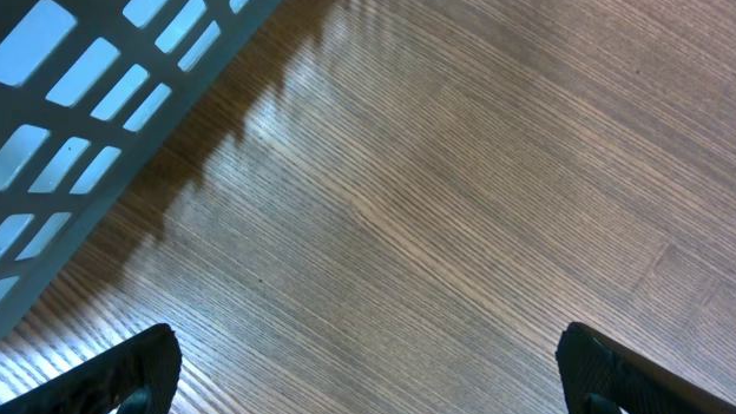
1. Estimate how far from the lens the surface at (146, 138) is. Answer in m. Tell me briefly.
Relative to the camera, the surface at (146, 138) sits at a depth of 0.198 meters.
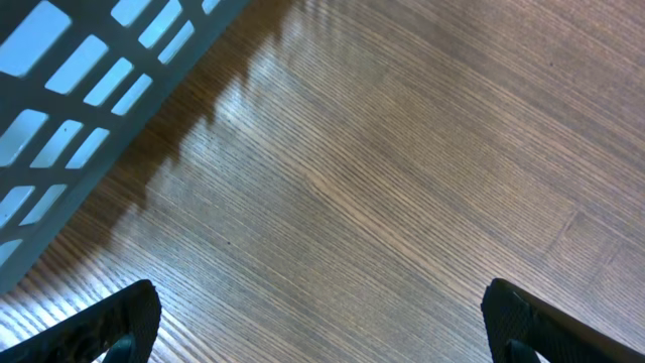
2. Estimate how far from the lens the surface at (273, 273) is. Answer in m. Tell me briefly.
Relative to the camera, the surface at (273, 273) sits at a depth of 0.217 meters.
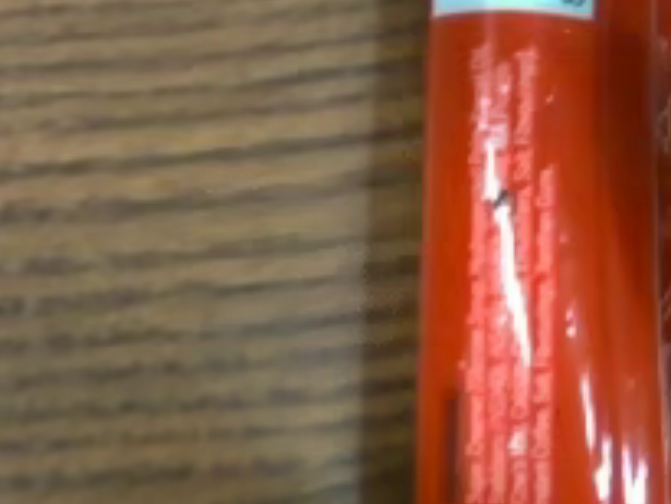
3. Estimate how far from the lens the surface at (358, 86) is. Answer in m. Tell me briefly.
Relative to the camera, the surface at (358, 86) sits at a depth of 0.099 meters.
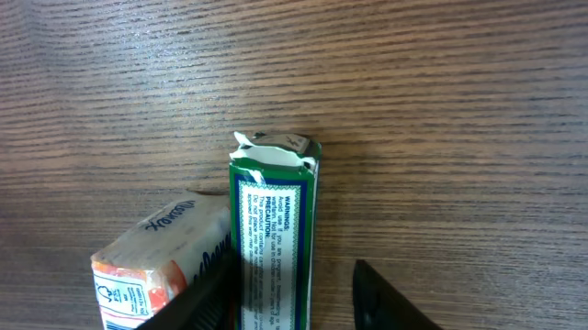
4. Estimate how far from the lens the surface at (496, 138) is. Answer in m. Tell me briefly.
Relative to the camera, the surface at (496, 138) sits at a depth of 0.099 meters.
